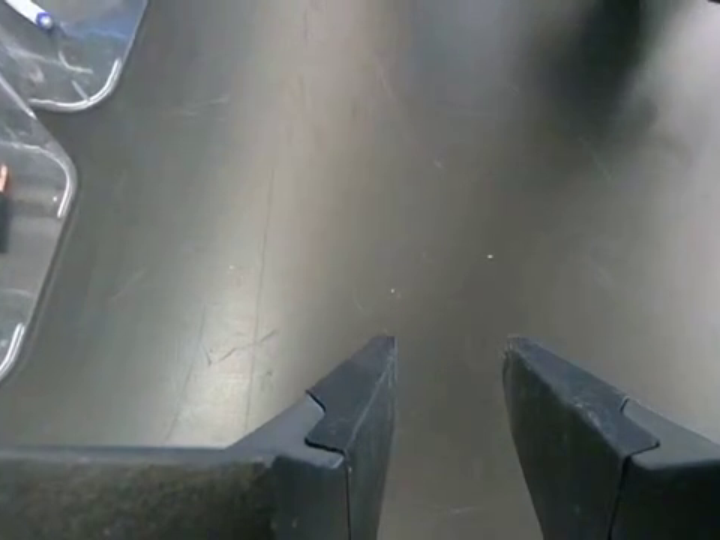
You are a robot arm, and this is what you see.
the spot at pixel (x=378, y=357) observed depth (inches) = 3.6
the spot at pixel (x=432, y=513) observed depth (inches) = 10.4
the spot at pixel (x=560, y=233) observed depth (inches) = 12.1
the spot at pixel (x=471, y=404) observed depth (inches) = 11.0
the spot at pixel (x=435, y=210) observed depth (inches) = 12.1
the spot at pixel (x=35, y=312) observed depth (inches) = 11.1
the spot at pixel (x=432, y=513) distance from the spot at pixel (x=435, y=210) (inches) = 7.0
